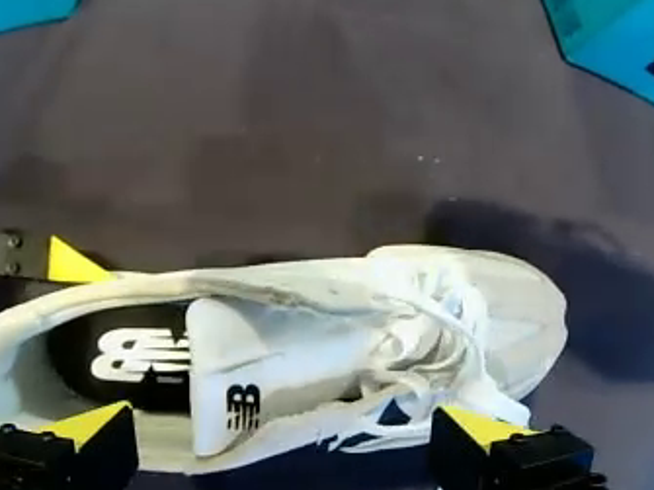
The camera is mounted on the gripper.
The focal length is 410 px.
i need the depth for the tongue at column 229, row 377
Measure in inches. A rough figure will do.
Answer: 4 inches.
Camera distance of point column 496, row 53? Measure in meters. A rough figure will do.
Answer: 0.29 meters.
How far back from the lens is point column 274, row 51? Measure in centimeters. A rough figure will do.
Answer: 25 centimeters.
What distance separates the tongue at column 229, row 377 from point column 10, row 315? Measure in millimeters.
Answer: 79 millimeters.
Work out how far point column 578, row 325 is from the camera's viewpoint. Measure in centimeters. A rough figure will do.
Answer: 26 centimeters.
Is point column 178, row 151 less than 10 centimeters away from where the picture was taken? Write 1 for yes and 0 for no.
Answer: 0
